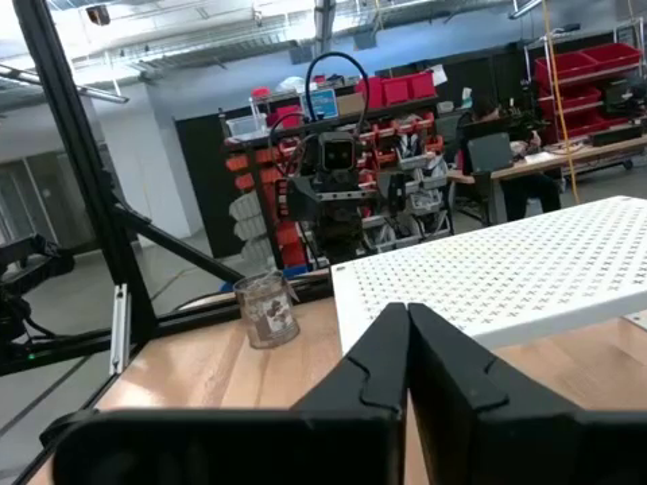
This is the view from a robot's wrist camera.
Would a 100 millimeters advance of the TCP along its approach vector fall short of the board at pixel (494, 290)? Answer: yep
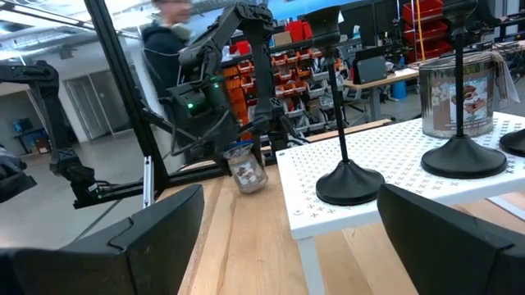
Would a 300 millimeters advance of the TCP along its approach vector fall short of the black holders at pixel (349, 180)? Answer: nope
